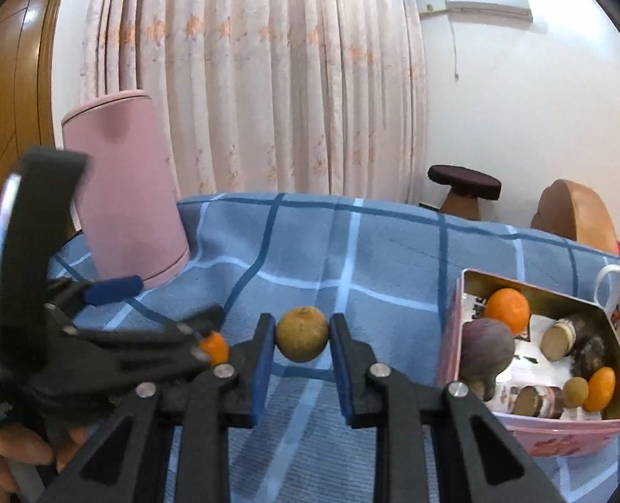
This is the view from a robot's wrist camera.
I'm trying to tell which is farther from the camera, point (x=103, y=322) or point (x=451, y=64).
I think point (x=451, y=64).
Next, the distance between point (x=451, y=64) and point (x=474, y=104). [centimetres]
Around 43.0 cm, point to point.
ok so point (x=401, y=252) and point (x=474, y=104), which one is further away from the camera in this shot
Point (x=474, y=104) is the more distant one.
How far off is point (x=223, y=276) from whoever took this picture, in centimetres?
Maybe 26.8 cm.
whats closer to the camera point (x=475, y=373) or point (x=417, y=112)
The nearer one is point (x=475, y=373).
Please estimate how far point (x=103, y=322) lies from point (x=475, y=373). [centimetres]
Estimated: 32.9 cm.
